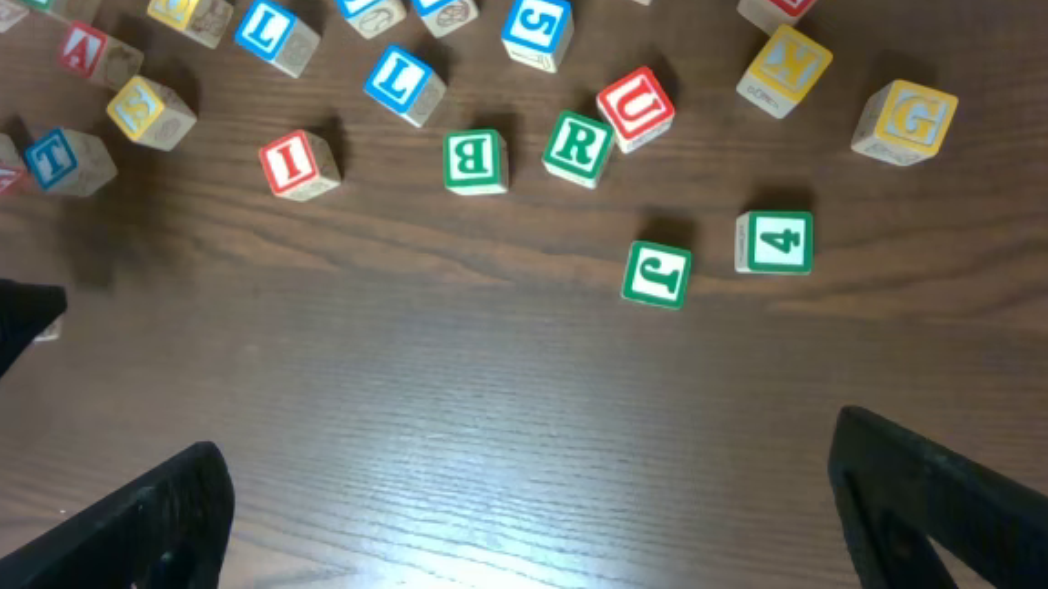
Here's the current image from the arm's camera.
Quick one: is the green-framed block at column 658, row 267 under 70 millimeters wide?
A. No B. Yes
B
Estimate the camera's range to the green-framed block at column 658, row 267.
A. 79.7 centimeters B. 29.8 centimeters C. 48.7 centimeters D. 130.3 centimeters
B
